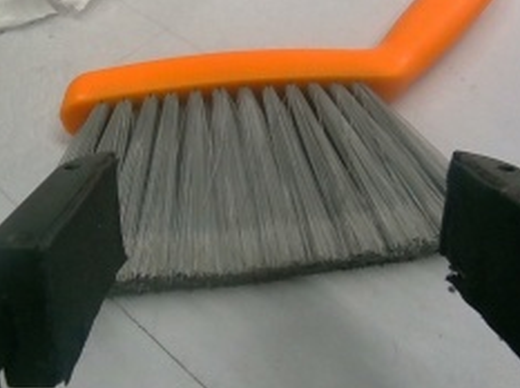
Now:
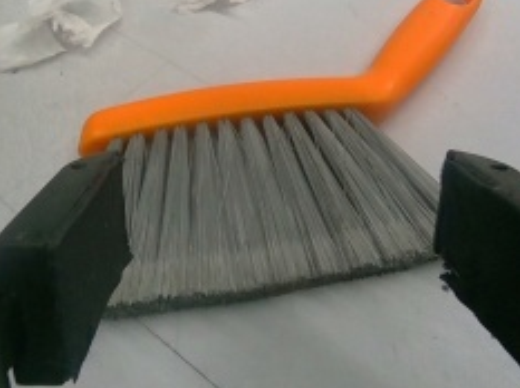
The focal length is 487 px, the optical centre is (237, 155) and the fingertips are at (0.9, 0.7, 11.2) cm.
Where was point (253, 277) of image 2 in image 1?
[241, 259]
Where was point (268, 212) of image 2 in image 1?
[263, 190]
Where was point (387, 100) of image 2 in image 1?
[400, 75]
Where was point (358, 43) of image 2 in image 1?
[371, 16]
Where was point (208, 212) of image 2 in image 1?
[196, 187]
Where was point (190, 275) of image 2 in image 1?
[172, 254]
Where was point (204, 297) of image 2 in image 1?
[186, 279]
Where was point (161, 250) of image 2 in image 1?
[142, 226]
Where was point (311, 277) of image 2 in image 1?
[306, 263]
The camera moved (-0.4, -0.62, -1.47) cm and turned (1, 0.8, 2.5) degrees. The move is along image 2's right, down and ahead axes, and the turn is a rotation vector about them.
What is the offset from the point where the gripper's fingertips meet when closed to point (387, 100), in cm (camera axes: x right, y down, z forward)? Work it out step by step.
In image 1: (400, 75)
Lens distortion: small
Corrected for the turn = (400, 75) rotated by (-1, -0.8, -2.5) degrees = (389, 77)
Disparity in y = 77 − 100 = -23 px
Pixels from centre = 77 − 155 = -78 px
Depth = (focal length × move down − pixels from centre × move ahead) ÷ disparity = (487 × (-0.62) − (-78) × (-1.47)) ÷ (-23) = (-301.94 − 114.66) ÷ (-23) = -416.6 ÷ (-23) = 18.1 cm
Right of the camera = (x − centre x) × depth ÷ focal length = (387 − 237) × 18.1 ÷ 487 = 5.6 cm
Down from the camera = (y − centre y) × depth ÷ focal length = (100 − 155) × 18.1 ÷ 487 = -2.0 cm
From the fingertips = (right, down, depth) − fingertips = (5.6, -2.0, 18.1) − (0.9, 0.7, 11.2) = (4.7, -2.7, 6.9) cm
If I closed now, would that point be between the fingertips? no
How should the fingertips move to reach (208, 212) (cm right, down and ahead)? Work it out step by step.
In image 1: (196, 187)
Lens distortion: small
Corrected for the turn = (196, 187) rotated by (-1, -0.8, -2.5) degrees = (191, 198)
Disparity in x = 191 − 208 = -17 px
Pixels from centre = 191 − 237 = -46 px
Depth = (focal length × move right − pixels from centre × move ahead) ÷ disparity = (487 × (-0.4) − (-46) × (-1.47)) ÷ (-17) = (-194.8 − 67.62) ÷ (-17) = -262.42 ÷ (-17) = 15.4 cm
Right of the camera = (x − centre x) × depth ÷ focal length = (208 − 237) × 15.4 ÷ 487 = -0.9 cm
Down from the camera = (y − centre y) × depth ÷ focal length = (212 − 155) × 15.4 ÷ 487 = 1.8 cm
From the fingertips = (right, down, depth) − fingertips = (-0.9, 1.8, 15.4) − (0.9, 0.7, 11.2) = (-1.8, 1.1, 4.2) cm
If I closed now, would that point be between the fingertips? no
